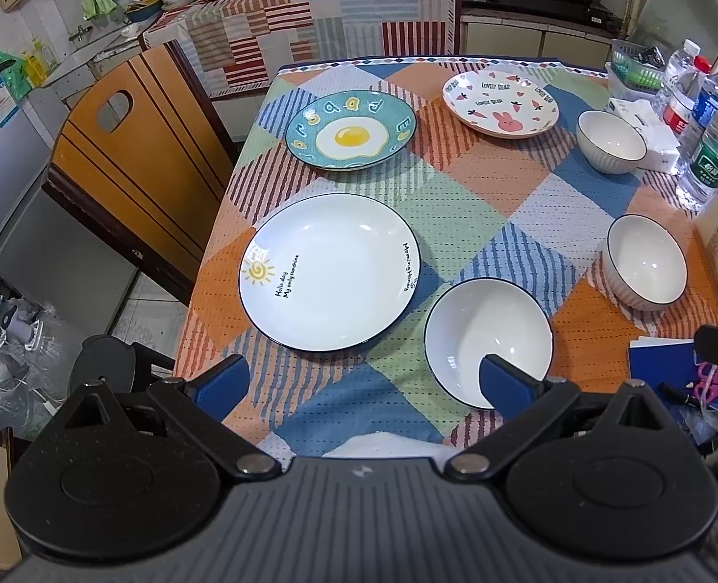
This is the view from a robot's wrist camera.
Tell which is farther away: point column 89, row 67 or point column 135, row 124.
Point column 89, row 67
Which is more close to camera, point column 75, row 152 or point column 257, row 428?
Point column 257, row 428
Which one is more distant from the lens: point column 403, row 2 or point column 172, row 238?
Point column 403, row 2
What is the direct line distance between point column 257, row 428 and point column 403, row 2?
1428 mm
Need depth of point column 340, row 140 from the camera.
538 mm
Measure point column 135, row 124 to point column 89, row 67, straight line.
1434 mm
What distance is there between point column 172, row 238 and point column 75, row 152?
268 mm
